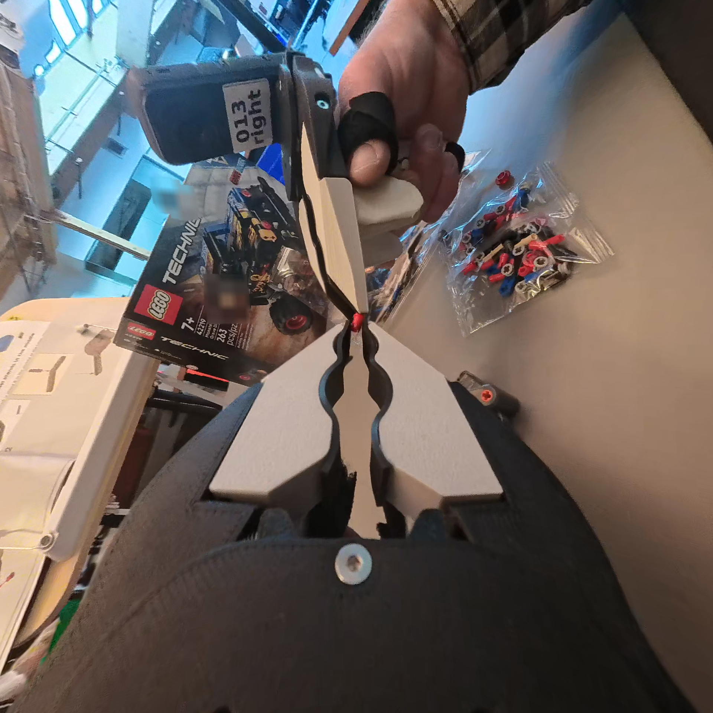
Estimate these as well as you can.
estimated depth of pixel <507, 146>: 239 mm
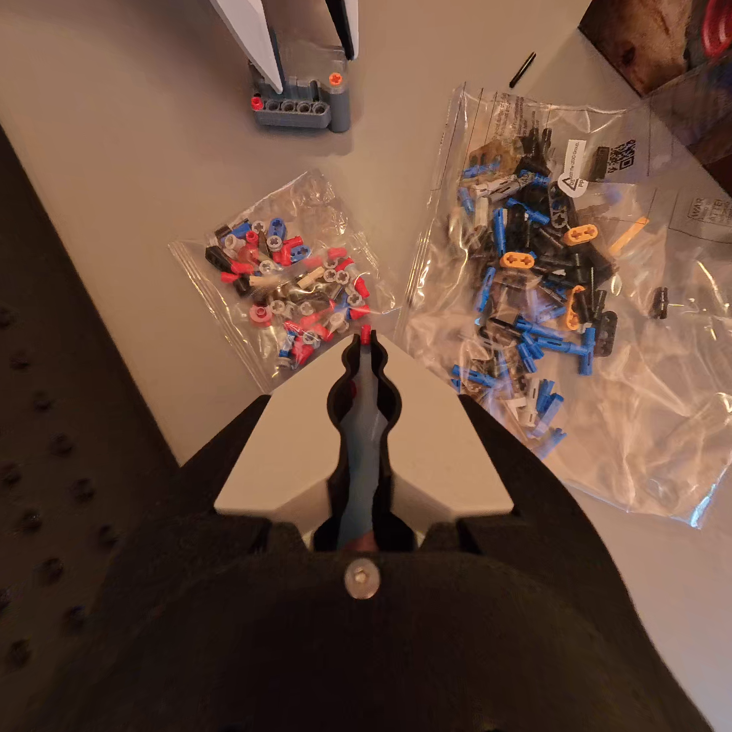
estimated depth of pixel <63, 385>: 134 mm
